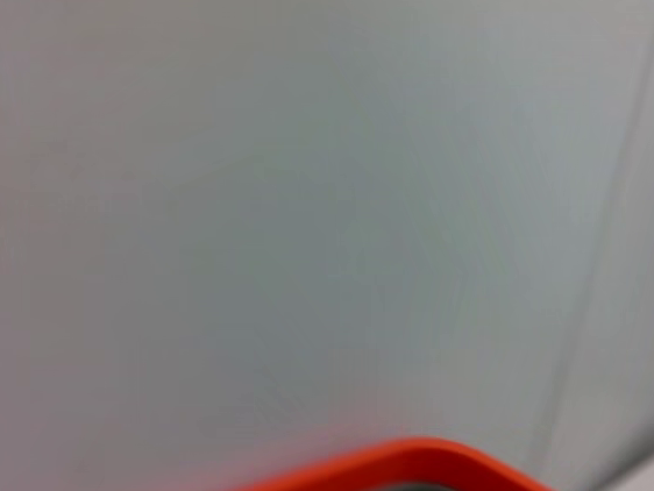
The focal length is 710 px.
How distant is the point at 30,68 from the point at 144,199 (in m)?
0.06

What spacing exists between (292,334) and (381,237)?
0.208 feet

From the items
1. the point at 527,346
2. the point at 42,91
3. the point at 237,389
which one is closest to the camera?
the point at 42,91

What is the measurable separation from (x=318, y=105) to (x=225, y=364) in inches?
4.54

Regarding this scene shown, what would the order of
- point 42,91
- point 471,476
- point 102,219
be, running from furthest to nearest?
point 471,476 > point 102,219 > point 42,91

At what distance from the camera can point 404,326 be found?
1.239ft

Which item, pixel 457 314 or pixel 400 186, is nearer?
pixel 400 186

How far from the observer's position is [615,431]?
65.6 cm

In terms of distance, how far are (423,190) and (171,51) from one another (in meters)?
0.15

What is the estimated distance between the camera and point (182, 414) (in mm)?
294

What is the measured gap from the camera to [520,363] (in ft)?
1.60

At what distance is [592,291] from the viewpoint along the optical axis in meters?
0.53

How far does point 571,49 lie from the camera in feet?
1.31

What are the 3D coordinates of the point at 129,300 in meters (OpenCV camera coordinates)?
(-0.072, 0.020, 0.257)

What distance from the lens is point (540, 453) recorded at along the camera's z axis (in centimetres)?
55.4

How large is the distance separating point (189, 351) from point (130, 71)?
113 mm

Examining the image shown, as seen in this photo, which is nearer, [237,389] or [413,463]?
[237,389]

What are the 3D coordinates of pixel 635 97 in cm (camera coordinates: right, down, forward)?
(20.3, -9.8, 47.6)

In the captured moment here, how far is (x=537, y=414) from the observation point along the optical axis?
0.53m

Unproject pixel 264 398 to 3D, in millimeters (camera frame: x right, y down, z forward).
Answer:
(-29, 70, 324)

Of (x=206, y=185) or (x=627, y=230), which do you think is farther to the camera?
(x=627, y=230)

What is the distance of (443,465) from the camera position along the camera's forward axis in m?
0.38

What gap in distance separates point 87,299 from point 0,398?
42 mm
